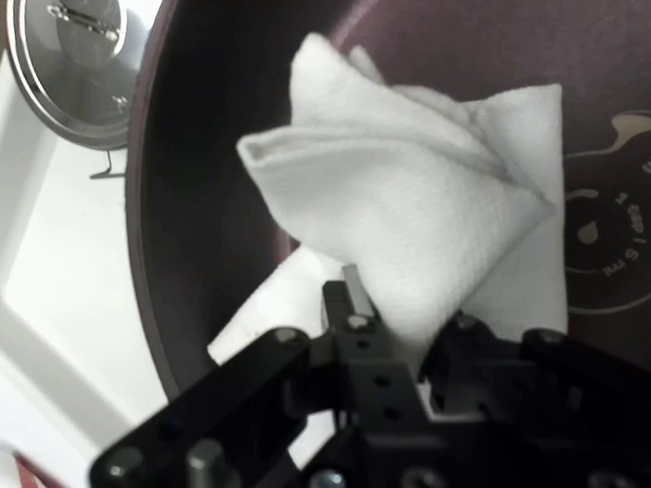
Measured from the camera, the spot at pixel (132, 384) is 28.3 cm away.
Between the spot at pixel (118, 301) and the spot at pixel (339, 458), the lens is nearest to the spot at pixel (339, 458).
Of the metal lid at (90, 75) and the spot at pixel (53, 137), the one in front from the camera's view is the metal lid at (90, 75).
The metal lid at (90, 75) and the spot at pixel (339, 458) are 18.7 cm apart.
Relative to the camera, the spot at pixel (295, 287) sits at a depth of 17.6 cm.
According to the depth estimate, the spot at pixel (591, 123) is 17.1 cm from the camera.
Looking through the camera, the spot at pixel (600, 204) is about 17.5 cm away.
